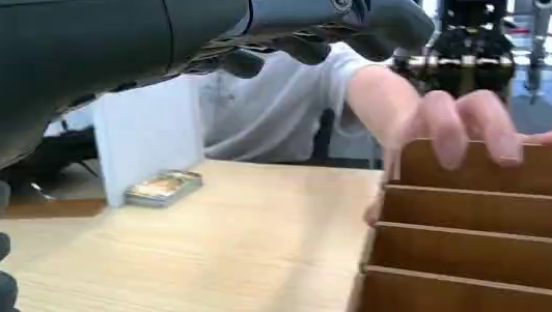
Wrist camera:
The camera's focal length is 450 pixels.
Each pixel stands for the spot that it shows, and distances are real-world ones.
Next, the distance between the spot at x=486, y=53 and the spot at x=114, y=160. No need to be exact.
1.8 m

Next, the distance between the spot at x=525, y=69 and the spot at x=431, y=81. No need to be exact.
0.4 m

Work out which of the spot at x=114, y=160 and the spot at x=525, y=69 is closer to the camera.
The spot at x=114, y=160

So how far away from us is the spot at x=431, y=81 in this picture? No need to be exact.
2.0 m

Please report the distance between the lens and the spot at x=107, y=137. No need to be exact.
0.5 m

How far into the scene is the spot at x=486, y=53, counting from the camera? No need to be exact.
1.9 m

